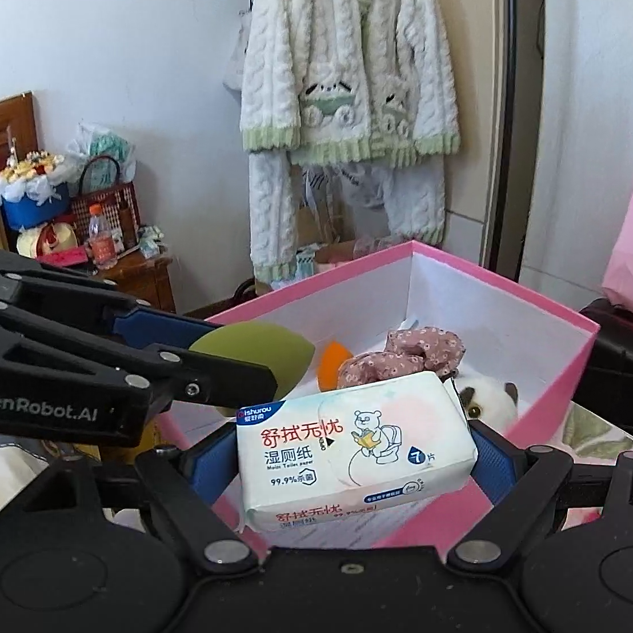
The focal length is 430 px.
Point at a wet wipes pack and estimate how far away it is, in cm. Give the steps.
Position in the image: (354, 451)
Endpoints: (239, 474), (468, 427)
Apparent size = √((468 - 239)² + (474 - 427)²) = 234 px
Real size ≈ 7.1 cm
Distance = focal length × real size / apparent size = 430 × 7.1 / 234 = 13.0 cm
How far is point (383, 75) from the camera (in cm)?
87.4
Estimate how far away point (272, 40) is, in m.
0.714
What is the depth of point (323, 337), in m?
0.385
